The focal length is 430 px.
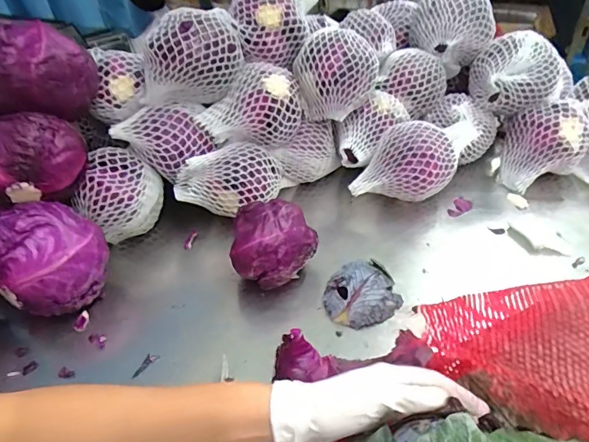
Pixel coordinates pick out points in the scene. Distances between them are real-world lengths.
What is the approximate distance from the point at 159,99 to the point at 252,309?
0.332 metres

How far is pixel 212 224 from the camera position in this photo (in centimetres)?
66.1

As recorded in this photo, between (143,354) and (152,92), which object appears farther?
(152,92)

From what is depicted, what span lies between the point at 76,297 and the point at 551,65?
2.504 ft

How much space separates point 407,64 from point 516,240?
34.2cm

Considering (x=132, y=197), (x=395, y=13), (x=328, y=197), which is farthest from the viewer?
(x=395, y=13)

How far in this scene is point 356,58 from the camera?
24.88 inches

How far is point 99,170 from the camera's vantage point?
602 mm

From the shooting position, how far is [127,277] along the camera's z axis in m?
0.638

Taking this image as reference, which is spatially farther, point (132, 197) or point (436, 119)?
point (436, 119)

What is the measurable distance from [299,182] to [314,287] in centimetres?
23.6

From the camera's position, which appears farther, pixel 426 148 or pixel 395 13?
pixel 395 13

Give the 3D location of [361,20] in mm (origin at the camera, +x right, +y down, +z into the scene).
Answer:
(118, -350, 744)

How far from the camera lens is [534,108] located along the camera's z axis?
684mm

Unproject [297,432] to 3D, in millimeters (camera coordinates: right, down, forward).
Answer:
(2, 149, 300)

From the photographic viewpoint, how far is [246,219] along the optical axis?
535 millimetres

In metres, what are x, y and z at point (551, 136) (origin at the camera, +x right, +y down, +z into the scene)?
(0.400, -0.131, 0.657)

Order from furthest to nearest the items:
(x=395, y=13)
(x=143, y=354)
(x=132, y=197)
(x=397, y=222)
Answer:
(x=395, y=13)
(x=397, y=222)
(x=132, y=197)
(x=143, y=354)

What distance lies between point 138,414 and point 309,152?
0.470 meters

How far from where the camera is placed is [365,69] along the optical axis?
645 millimetres

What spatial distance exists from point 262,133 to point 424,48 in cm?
34.5

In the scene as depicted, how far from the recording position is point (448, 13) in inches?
28.17

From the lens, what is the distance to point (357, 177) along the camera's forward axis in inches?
25.85
